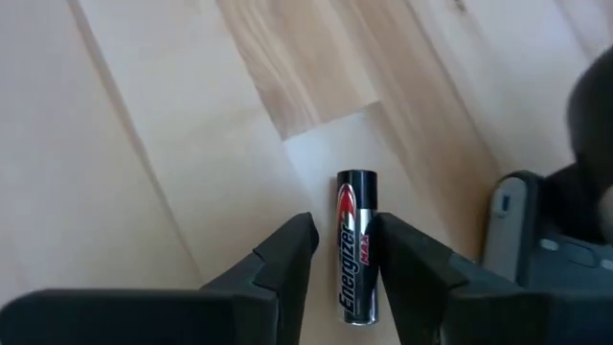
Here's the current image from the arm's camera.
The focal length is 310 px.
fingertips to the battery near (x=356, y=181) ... 2 cm
